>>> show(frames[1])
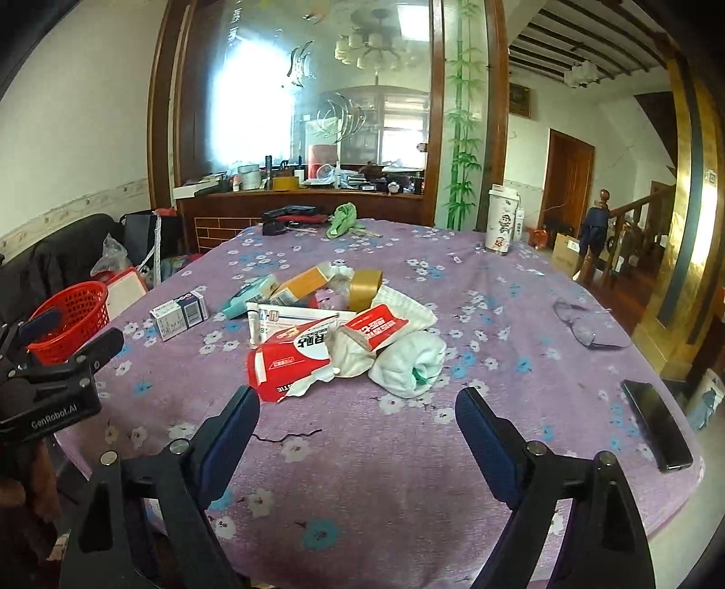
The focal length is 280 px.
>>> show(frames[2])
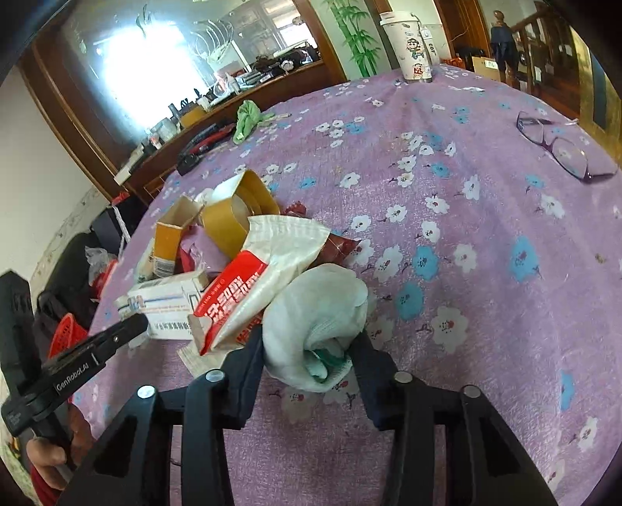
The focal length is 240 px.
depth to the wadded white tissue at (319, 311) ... 9.8cm
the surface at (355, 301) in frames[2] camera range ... 10.2cm
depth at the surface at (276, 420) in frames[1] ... 22.0cm
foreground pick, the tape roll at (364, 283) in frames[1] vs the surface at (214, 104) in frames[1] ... the tape roll at (364, 283) in frames[1]
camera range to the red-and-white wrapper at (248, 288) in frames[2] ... 13.1cm
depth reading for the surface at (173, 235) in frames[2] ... 18.3cm
